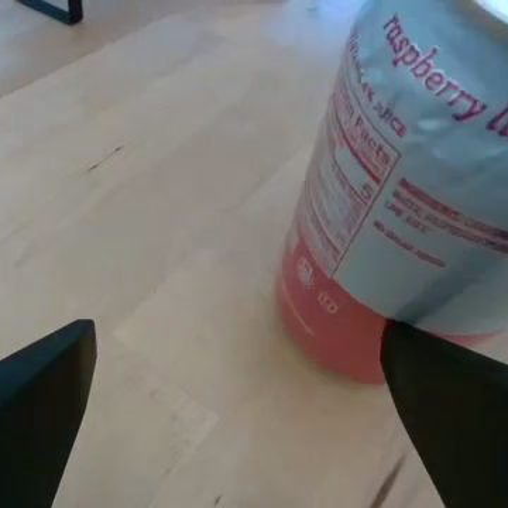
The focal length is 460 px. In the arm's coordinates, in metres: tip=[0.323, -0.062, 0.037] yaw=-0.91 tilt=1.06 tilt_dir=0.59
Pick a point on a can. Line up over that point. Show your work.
Can: at (469, 206)
Where the gripper would land: (209, 412)
Gap right in the image ≈ 0.031 m
Gap up in the image ≈ 0.001 m
Image right, in the arm's axes = (cos(yaw), sin(yaw)) = (cos(-0.91), sin(-0.91)) = (0.614, -0.790)
Image up, in the arm's axes = (-sin(yaw), cos(yaw)) = (0.790, 0.614)
Move = gap right × image right + gap up × image up = 0.031 × (0.614, -0.790) + 0.001 × (0.790, 0.614) = (0.020, -0.024) m
Goal = tip + move = (0.323, -0.062) + (0.020, -0.024) = (0.343, -0.086) m
Distance to move = √(0.020² + (-0.024)²) = 0.031 m
Lined up before the move (within 0.02 m)? 0.031 ≥ 0.02, so no
